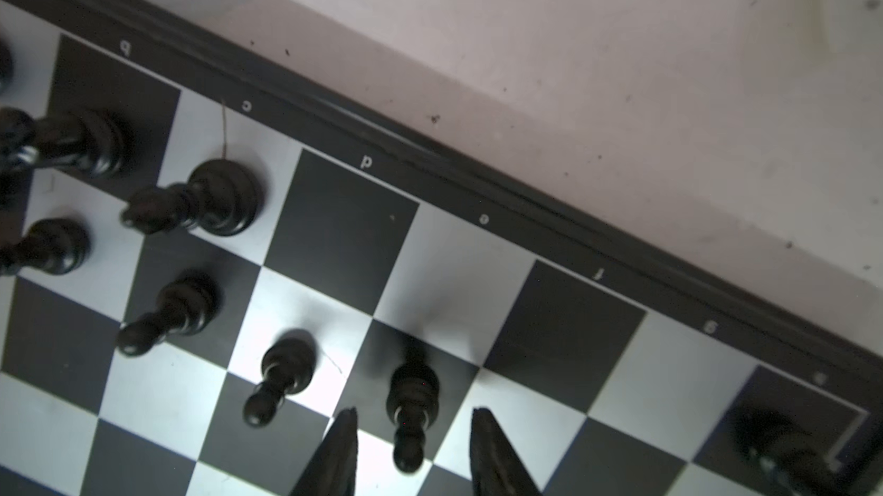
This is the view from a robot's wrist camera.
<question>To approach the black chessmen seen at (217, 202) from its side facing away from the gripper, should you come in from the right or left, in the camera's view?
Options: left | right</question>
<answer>left</answer>
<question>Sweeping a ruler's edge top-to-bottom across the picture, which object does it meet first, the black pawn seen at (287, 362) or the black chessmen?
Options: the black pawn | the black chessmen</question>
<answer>the black chessmen</answer>
